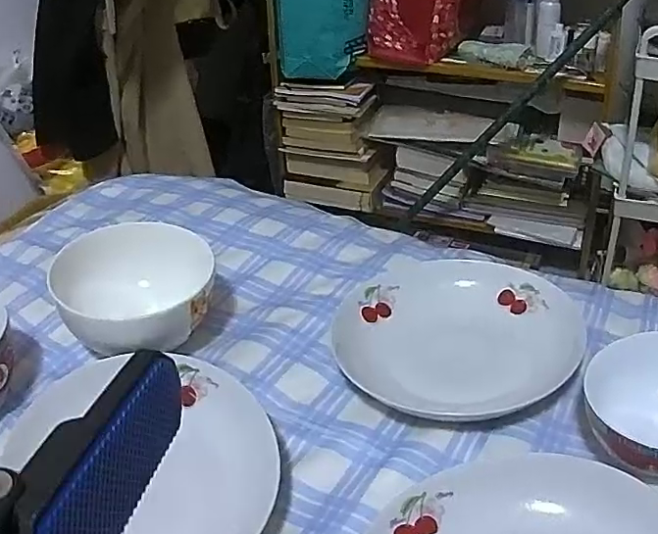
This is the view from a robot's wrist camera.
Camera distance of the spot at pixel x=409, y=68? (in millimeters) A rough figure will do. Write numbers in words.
One thousand seventy-nine millimetres
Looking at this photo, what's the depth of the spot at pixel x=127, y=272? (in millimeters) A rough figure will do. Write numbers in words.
Five hundred two millimetres
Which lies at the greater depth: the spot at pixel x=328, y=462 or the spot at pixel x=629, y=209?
The spot at pixel x=629, y=209
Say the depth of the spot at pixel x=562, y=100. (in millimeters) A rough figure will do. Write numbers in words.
One thousand forty-one millimetres
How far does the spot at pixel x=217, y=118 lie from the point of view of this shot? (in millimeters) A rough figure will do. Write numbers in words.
One thousand three hundred twelve millimetres
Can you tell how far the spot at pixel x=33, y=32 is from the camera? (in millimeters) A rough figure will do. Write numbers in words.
One thousand two hundred forty-nine millimetres
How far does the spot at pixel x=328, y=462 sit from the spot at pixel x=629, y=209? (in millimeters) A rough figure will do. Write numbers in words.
Seven hundred six millimetres
